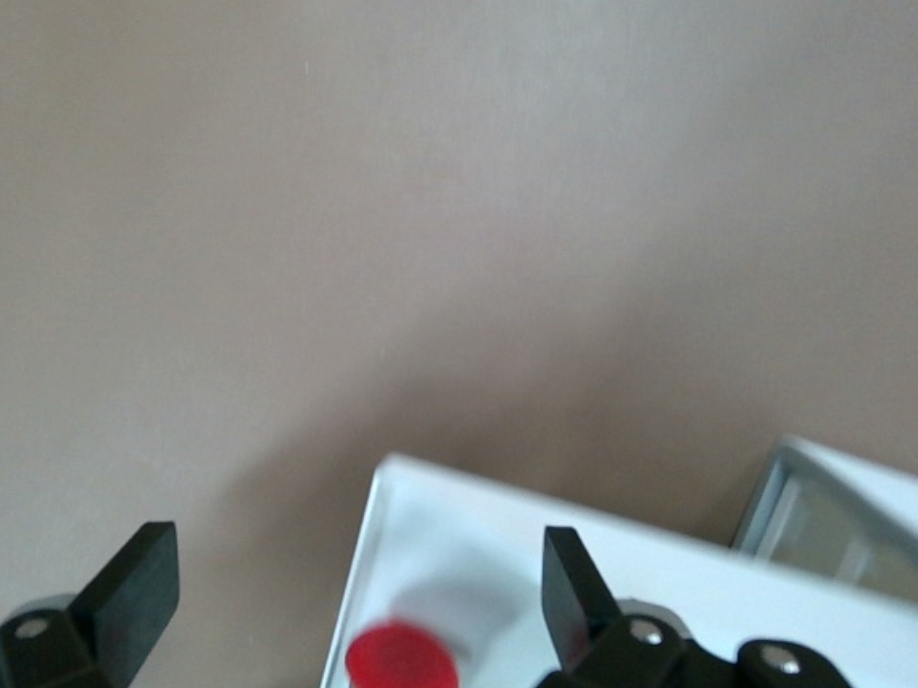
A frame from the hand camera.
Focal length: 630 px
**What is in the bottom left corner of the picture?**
It is a black gripper finger.

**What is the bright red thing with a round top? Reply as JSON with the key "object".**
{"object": "a round red object that looks like a cap or lid"}

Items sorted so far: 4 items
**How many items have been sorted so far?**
So far, 4 items have been sorted.

**Distance, please: fingertips to the red cap at (x=403, y=663). I need it in mm.**
about 67 millimeters

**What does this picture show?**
A plain beige-brown surface with a white tray holding a round red object, part of a grey-rimmed container to the right, and two black gripper fingers at the bottom.

